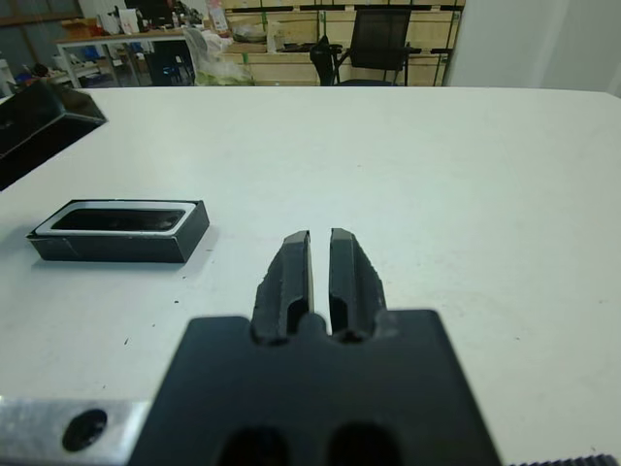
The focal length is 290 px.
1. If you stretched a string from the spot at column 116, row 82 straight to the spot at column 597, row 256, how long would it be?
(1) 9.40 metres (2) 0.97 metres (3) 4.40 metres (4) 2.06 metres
3
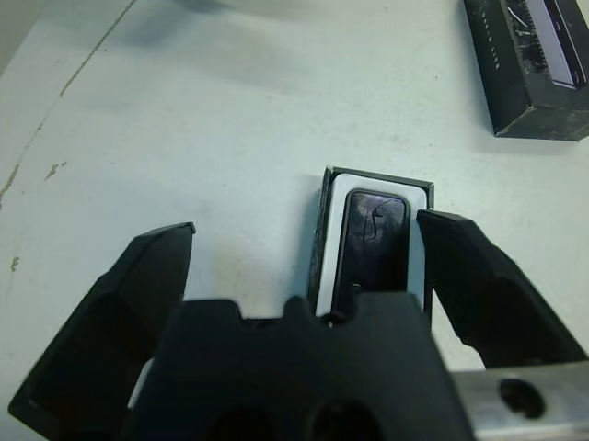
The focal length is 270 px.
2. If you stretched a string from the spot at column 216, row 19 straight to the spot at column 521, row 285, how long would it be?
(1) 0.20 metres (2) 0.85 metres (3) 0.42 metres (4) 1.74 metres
1
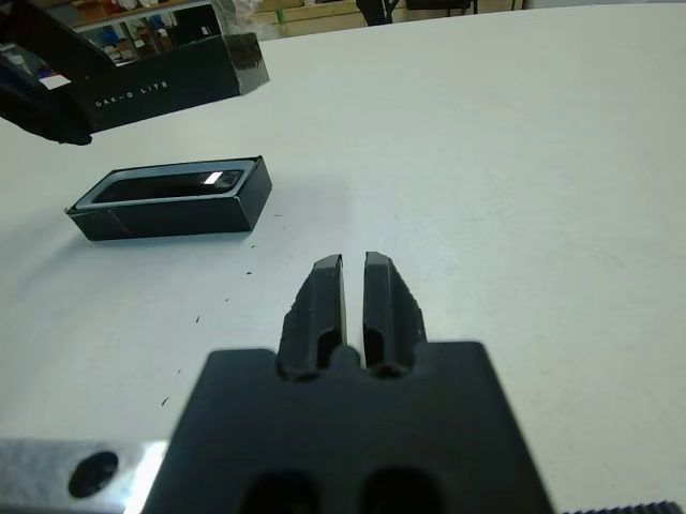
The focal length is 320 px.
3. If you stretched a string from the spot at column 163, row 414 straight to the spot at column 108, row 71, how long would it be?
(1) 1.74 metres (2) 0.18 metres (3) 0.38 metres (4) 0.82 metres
2
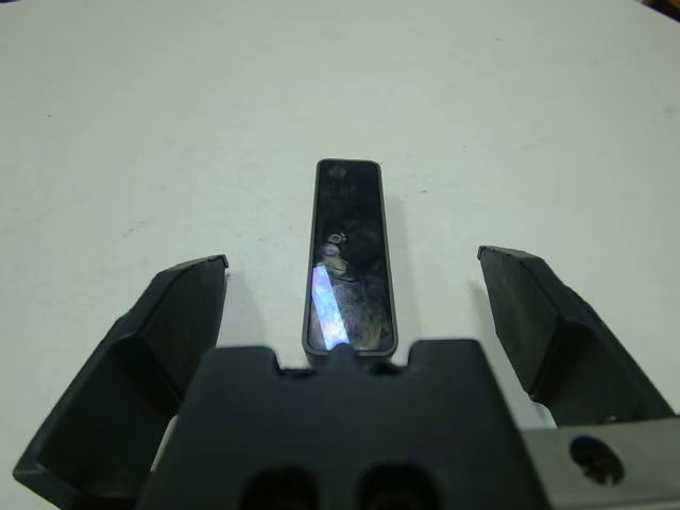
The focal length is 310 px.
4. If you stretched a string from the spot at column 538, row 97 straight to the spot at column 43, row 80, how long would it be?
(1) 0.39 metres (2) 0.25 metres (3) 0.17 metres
1
